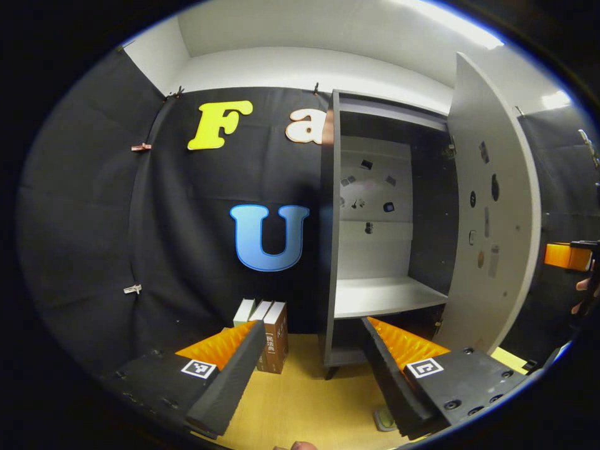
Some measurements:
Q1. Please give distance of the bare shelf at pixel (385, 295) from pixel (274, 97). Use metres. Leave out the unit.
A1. 1.07

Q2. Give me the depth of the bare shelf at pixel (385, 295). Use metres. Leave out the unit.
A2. 0.52

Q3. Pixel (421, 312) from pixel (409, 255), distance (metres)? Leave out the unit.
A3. 0.27

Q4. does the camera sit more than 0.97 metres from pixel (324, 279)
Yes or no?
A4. No.

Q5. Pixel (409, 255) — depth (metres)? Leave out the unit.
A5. 0.70

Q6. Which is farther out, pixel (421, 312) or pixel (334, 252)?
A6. pixel (421, 312)

